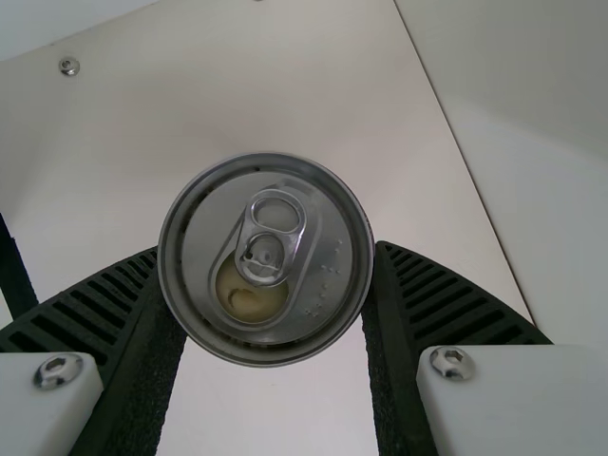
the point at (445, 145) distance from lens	9 in
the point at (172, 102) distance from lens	9 in
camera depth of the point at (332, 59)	9 in
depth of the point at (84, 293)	3 in
